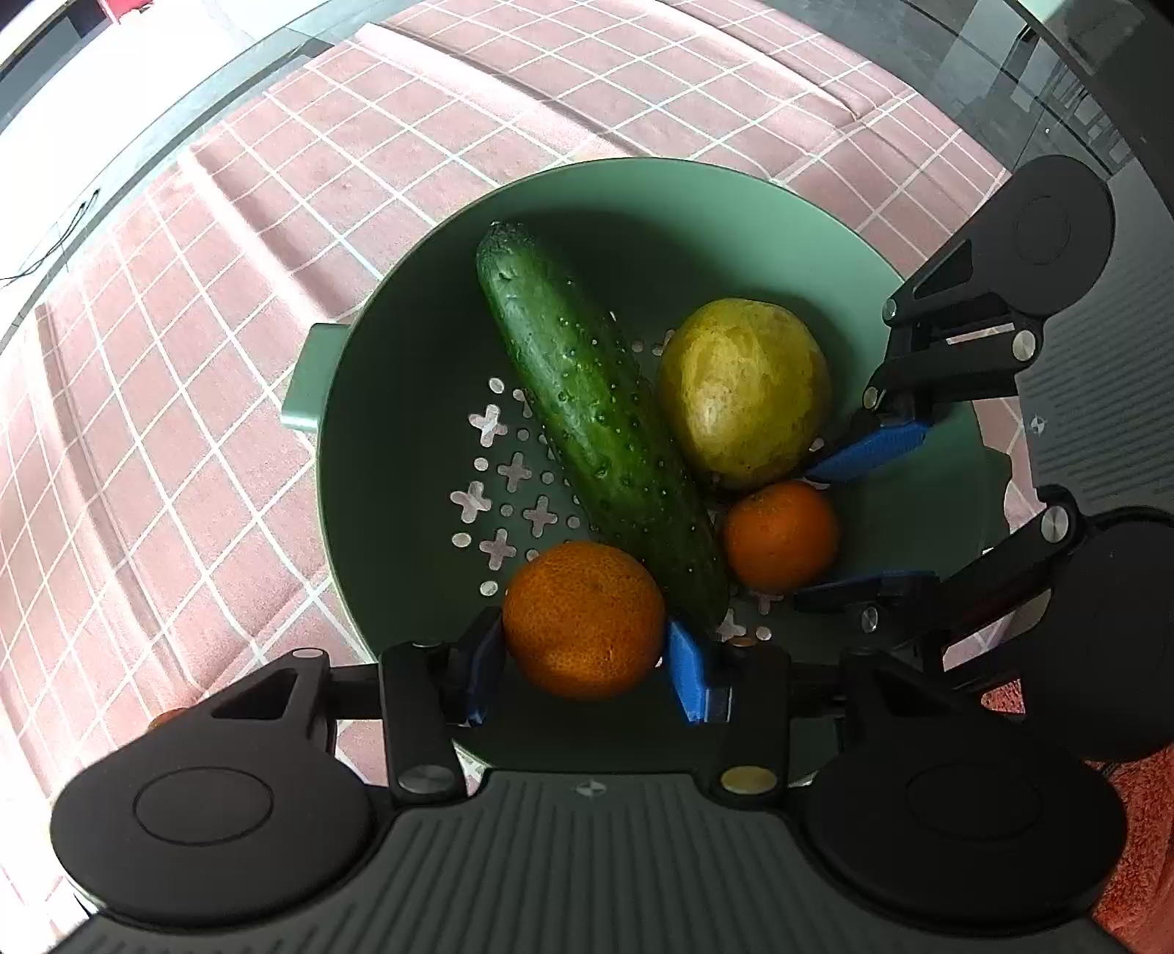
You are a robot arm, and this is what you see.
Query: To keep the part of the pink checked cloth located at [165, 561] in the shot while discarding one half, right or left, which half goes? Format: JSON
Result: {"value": "right"}
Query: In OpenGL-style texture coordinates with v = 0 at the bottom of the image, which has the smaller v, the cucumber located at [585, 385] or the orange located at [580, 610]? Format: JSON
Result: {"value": "the orange"}
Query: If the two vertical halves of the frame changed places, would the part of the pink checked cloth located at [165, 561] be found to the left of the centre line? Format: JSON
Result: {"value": "no"}
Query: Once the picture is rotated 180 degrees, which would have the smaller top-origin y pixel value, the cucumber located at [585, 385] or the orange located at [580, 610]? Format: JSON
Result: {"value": "the orange"}
